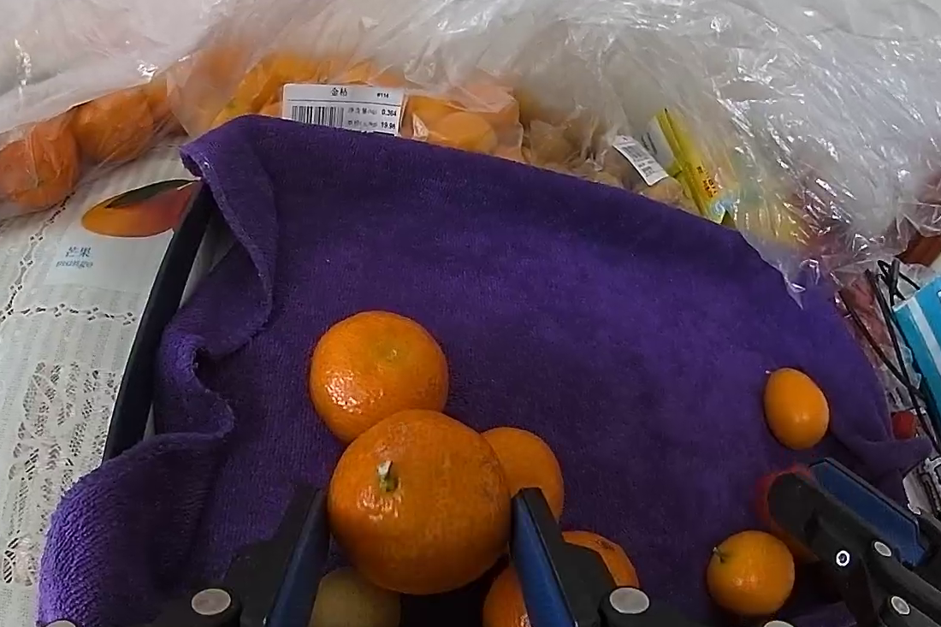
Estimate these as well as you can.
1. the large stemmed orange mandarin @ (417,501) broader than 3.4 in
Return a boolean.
False
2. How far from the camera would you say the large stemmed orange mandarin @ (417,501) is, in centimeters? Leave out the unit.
10
